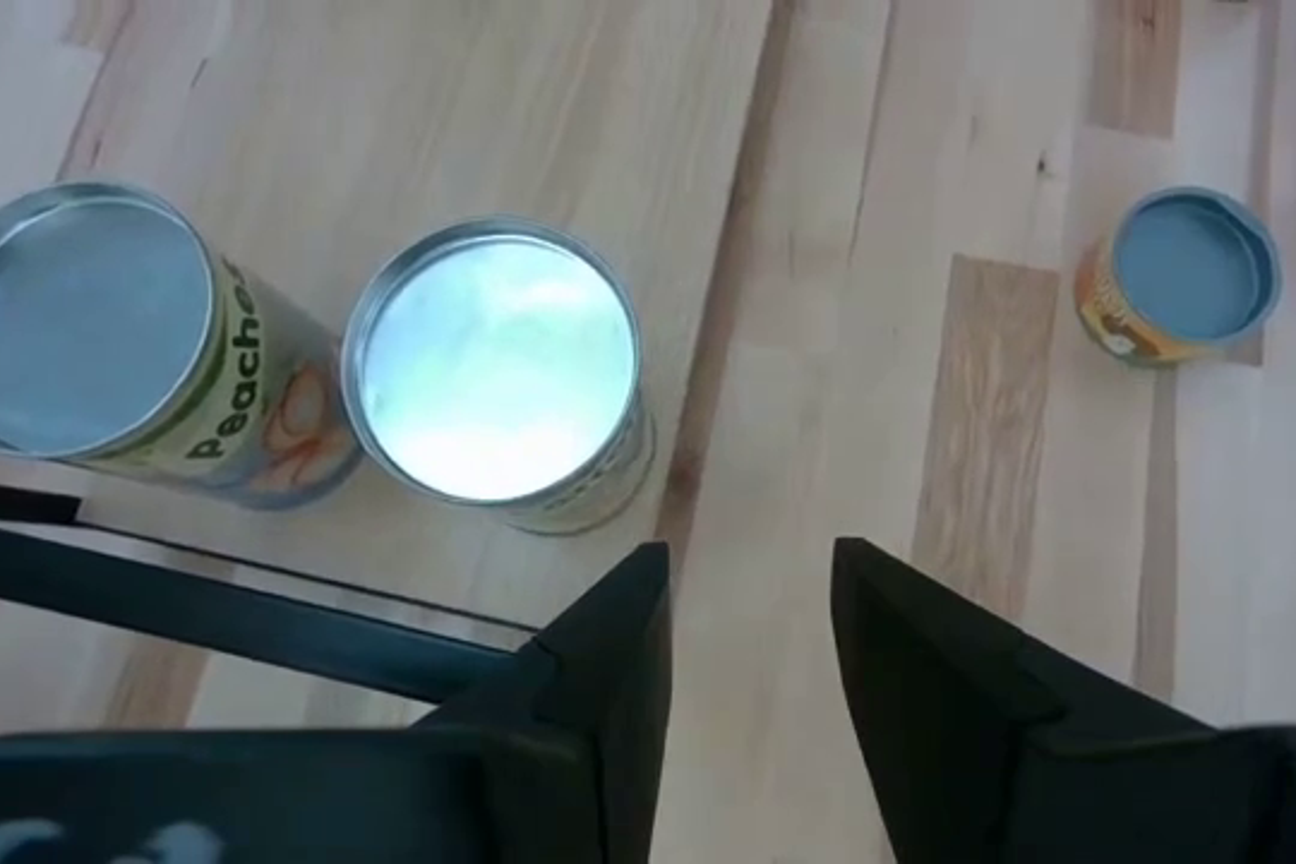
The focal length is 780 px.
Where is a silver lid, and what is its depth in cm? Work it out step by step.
Position in the image: (493, 344)
Endpoints: (344, 361), (637, 361)
Apparent size = 637 - 344 = 293 px
True size ≈ 6.7 cm
Distance = focal length * true size / apparent size = 780 * 6.7 / 293 = 17.8 cm
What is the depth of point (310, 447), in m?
0.237
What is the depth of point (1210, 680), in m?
0.296
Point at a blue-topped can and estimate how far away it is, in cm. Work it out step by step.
Position in the image: (1182, 274)
Endpoints: (1137, 205), (1215, 351)
Apparent size = sqrt((1215 - 1137)^2 + (351 - 205)^2) = 166 px
True size ≈ 6.5 cm
Distance = focal length * true size / apparent size = 780 * 6.5 / 166 = 30.5 cm
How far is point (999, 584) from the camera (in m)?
0.305
